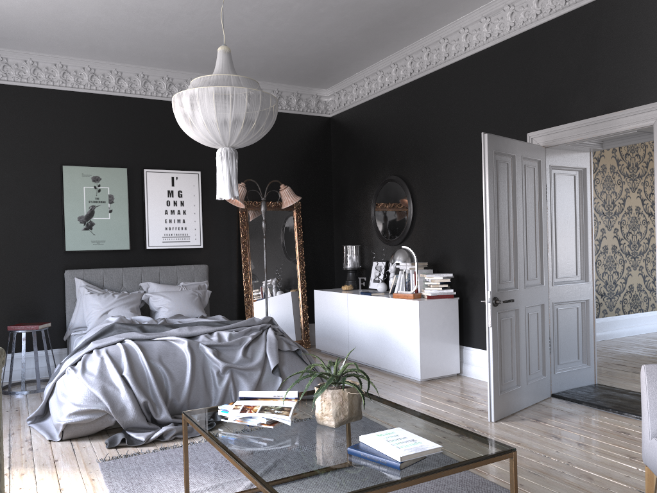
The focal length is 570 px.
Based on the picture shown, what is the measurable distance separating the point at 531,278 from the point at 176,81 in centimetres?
530

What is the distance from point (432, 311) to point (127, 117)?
15.2 feet

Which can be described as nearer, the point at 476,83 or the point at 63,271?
the point at 476,83

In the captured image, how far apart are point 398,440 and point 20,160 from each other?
20.4 ft

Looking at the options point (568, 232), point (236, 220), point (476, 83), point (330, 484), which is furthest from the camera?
point (236, 220)

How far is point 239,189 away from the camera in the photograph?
738 centimetres

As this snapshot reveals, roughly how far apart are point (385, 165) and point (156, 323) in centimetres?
359

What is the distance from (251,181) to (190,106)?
4.31 meters

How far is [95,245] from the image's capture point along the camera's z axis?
7180mm

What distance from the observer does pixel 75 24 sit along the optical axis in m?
6.01

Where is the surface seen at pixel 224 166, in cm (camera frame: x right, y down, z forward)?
(-77, -68, 421)

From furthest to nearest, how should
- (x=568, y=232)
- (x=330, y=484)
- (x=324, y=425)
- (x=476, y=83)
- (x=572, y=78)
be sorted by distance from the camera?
1. (x=476, y=83)
2. (x=568, y=232)
3. (x=572, y=78)
4. (x=324, y=425)
5. (x=330, y=484)

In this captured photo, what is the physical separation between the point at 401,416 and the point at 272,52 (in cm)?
535

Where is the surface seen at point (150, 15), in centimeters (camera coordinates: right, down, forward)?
(-182, -248, 582)

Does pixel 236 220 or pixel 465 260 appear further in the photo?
pixel 236 220

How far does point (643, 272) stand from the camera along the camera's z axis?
29.5 ft

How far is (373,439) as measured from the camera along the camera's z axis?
8.21 feet

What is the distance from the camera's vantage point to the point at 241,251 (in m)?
8.09

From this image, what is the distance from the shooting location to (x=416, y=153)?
7.06m

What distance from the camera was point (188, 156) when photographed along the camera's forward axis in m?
7.80

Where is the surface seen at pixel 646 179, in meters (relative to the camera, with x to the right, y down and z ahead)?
(5.04, -1.24, 9.01)

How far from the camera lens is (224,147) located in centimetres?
422

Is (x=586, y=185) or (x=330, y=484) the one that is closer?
(x=330, y=484)
